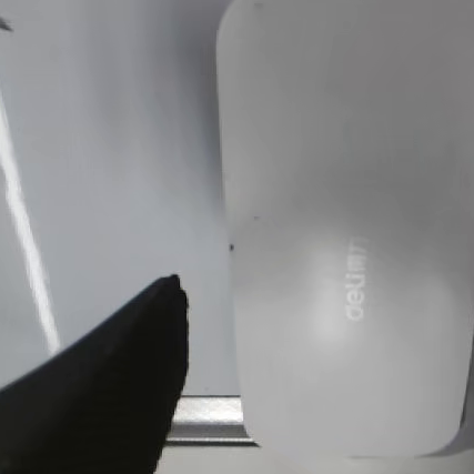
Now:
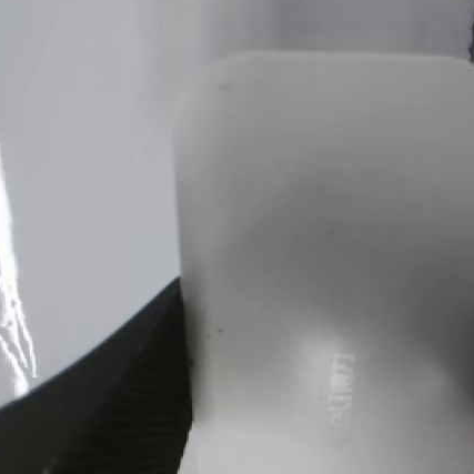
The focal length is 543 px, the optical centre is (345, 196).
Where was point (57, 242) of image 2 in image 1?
out of view
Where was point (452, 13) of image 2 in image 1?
out of view
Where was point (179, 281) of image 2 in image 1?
on the gripper
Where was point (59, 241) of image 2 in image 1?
out of view
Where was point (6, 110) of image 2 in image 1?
out of view
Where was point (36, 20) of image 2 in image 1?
out of view
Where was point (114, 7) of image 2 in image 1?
out of view
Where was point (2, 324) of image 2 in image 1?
out of view
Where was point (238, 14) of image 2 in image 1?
out of view
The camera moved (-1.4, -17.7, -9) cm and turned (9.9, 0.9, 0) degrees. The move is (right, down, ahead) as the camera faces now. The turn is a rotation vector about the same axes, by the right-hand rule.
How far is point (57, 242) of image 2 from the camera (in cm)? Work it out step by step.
Same point in image 1: out of view, so can't triangulate
Estimated depth ≈ 21.4 cm
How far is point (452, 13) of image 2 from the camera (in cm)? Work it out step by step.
Same point in image 1: out of view, so can't triangulate
Estimated depth ≈ 19.6 cm
